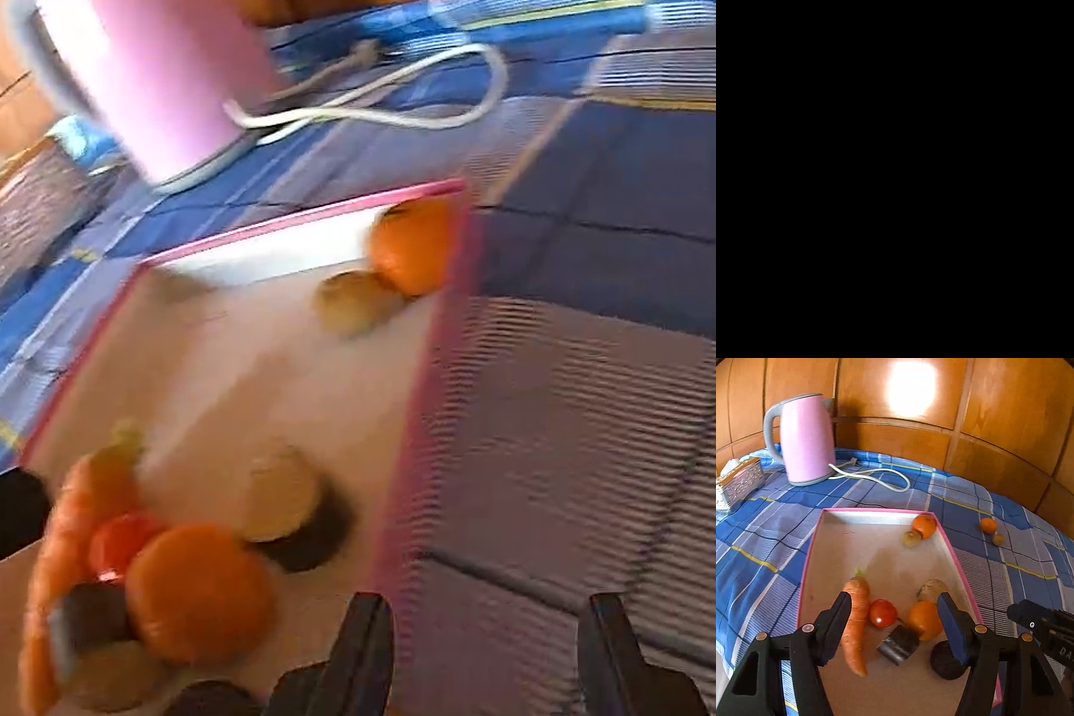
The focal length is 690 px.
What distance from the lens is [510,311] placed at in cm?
24.9

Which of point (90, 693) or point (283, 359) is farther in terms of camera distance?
point (283, 359)

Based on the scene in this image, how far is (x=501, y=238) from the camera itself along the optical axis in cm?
28.5

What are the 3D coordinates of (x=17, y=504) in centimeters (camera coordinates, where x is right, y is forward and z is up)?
(-8.4, 15.0, -3.3)

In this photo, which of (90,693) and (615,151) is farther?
(615,151)

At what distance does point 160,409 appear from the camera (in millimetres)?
302

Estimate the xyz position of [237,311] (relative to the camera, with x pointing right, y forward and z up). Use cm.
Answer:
(-5.9, 33.0, 2.3)

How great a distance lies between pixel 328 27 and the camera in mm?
575

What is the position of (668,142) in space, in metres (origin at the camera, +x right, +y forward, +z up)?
(0.142, 0.289, 0.105)

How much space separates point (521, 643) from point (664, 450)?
0.07 m

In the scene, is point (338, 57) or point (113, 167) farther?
point (113, 167)

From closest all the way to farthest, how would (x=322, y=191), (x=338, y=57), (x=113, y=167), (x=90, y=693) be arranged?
(x=90, y=693), (x=322, y=191), (x=338, y=57), (x=113, y=167)

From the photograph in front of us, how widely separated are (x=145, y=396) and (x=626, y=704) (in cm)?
27.5

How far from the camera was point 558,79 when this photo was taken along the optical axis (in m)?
0.37

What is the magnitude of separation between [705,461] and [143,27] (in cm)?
47.5

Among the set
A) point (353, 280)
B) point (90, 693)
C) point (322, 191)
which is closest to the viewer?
point (90, 693)

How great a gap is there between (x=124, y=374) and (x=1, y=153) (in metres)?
1.26

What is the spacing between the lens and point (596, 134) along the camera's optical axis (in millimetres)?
314

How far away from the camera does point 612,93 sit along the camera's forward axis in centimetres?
33.7

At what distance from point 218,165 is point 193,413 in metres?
0.29

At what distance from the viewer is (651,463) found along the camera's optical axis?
0.582ft

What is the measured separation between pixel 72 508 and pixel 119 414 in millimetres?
89

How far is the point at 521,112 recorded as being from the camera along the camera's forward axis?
1.164 ft
